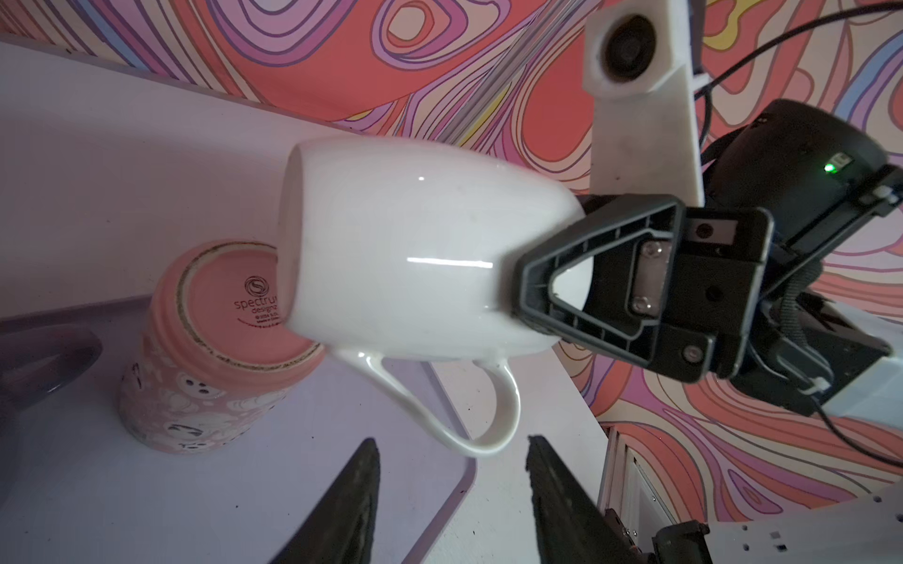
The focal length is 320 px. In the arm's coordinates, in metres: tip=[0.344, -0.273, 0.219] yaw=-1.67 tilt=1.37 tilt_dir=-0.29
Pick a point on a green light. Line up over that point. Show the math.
Green light: at (829, 168)
Spot straight below the gripper: (229, 558)
Gap right in the image: about 0.111 m
Gap up in the image: about 0.109 m
Image right, in the arm's axes = (cos(yaw), sin(yaw)) = (cos(-1.67), sin(-1.67)) = (-0.099, -0.995)
Image up, in the arm's axes = (-sin(yaw), cos(yaw)) = (0.995, -0.099)
Move = gap right * image right + gap up * image up = 0.111 * (-0.099, -0.995) + 0.109 * (0.995, -0.099) = (0.097, -0.121) m
Goal = tip + move = (0.344, -0.273) + (0.097, -0.121) = (0.441, -0.394) m
Distance to move = sqrt(0.097^2 + (-0.121)^2) = 0.155 m
Lined up to begin with (within 0.02 m)? 0.155 >= 0.02, so no
